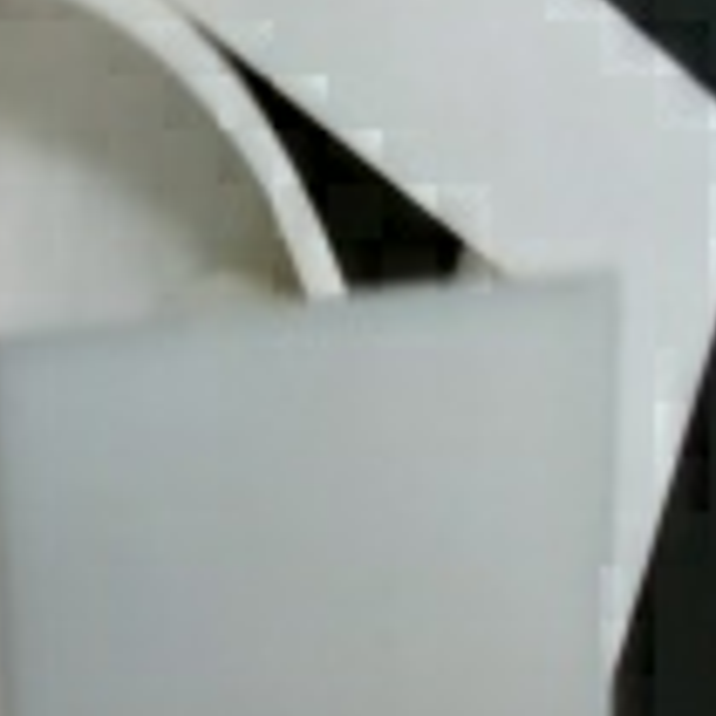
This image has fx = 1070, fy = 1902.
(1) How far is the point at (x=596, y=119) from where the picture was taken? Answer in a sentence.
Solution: The point at (x=596, y=119) sits 127 millimetres from the camera.
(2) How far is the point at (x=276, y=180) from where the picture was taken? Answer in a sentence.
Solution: The point at (x=276, y=180) sits 118 millimetres from the camera.
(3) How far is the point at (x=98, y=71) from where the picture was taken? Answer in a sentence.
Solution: The point at (x=98, y=71) sits 131 millimetres from the camera.
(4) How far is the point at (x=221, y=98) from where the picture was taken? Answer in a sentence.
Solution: The point at (x=221, y=98) sits 116 millimetres from the camera.
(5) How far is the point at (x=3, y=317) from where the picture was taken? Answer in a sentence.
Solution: The point at (x=3, y=317) sits 136 millimetres from the camera.
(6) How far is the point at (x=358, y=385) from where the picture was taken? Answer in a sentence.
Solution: The point at (x=358, y=385) sits 70 millimetres from the camera.
